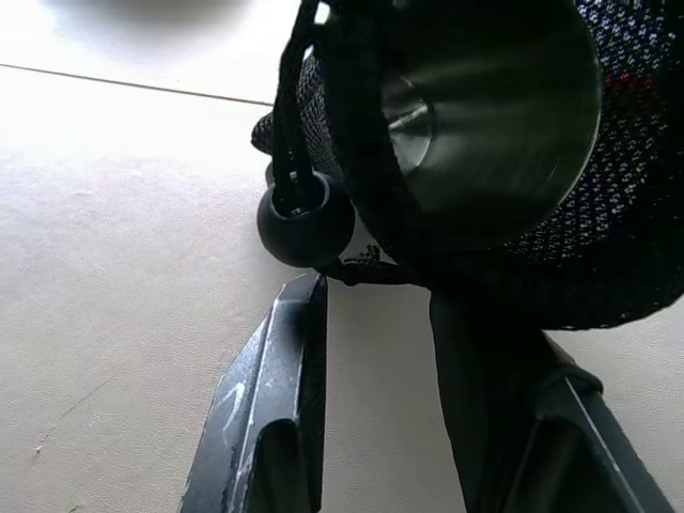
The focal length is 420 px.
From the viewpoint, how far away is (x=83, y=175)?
0.20m

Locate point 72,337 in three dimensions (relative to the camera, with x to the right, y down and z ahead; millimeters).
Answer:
(-91, 29, 145)

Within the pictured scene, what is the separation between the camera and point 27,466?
0.12 meters

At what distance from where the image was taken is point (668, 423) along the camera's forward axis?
0.11 m

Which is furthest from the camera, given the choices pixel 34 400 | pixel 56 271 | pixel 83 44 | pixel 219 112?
pixel 83 44

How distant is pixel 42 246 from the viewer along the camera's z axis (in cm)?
17.3

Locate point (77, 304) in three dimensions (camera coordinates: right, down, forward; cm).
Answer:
(-9.5, 1.9, 15.4)

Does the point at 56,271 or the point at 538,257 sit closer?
the point at 538,257

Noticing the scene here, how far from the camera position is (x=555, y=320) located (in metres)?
0.06

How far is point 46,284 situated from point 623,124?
19.3 centimetres

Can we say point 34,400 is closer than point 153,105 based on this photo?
Yes

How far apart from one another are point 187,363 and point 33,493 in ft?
0.17

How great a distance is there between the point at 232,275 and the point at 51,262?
2.98 inches

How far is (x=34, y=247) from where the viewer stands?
0.568 ft

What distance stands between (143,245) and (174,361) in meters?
0.06

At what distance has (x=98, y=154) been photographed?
0.691 ft

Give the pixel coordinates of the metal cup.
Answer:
(491, 117)

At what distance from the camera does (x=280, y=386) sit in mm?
61
